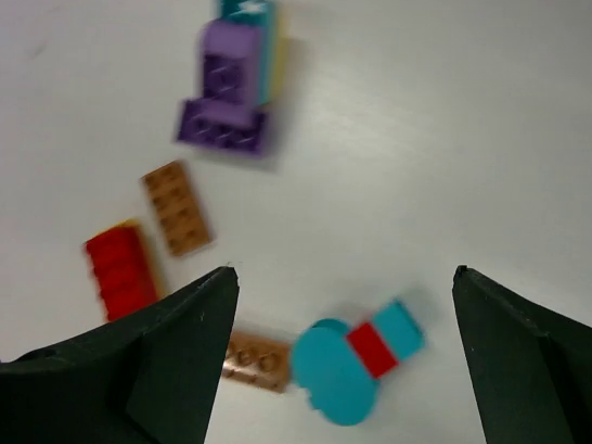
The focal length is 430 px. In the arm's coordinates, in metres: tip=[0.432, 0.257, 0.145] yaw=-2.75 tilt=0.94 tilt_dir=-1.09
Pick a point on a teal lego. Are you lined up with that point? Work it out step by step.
Teal lego: at (240, 9)
Where the gripper would land if lowered vertically: (371, 263)
Offset right in the image ≈ -0.074 m
Offset up in the image ≈ 0.155 m
Image right, in the arm's axes = (cos(yaw), sin(yaw)) = (cos(-2.75), sin(-2.75)) = (-0.924, -0.382)
Image up, in the arm's axes = (-sin(yaw), cos(yaw)) = (0.382, -0.924)
Move = offset right × image right + offset up × image up = -0.074 × (-0.924, -0.382) + 0.155 × (0.382, -0.924) = (0.128, -0.115) m
Target = tip + move = (0.432, 0.257) + (0.128, -0.115) = (0.560, 0.142) m
Length of the move = √(0.128² + (-0.115)²) = 0.172 m
Lined up (within 0.02 m)? 0.172 ≥ 0.02, so no
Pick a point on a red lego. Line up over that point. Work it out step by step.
Red lego: at (116, 251)
Where the gripper would land if lowered vertically: (371, 263)
Offset right in the image ≈ -0.167 m
Offset up in the image ≈ 0.009 m
Image right, in the arm's axes = (cos(yaw), sin(yaw)) = (cos(-2.75), sin(-2.75)) = (-0.924, -0.382)
Image up, in the arm's axes = (-sin(yaw), cos(yaw)) = (0.382, -0.924)
Move = offset right × image right + offset up × image up = -0.167 × (-0.924, -0.382) + 0.009 × (0.382, -0.924) = (0.158, 0.055) m
Target = tip + move = (0.432, 0.257) + (0.158, 0.055) = (0.590, 0.312) m
Length of the move = √(0.158² + 0.055²) = 0.167 m
Lined up to begin with (within 0.02 m)? 0.167 ≥ 0.02, so no
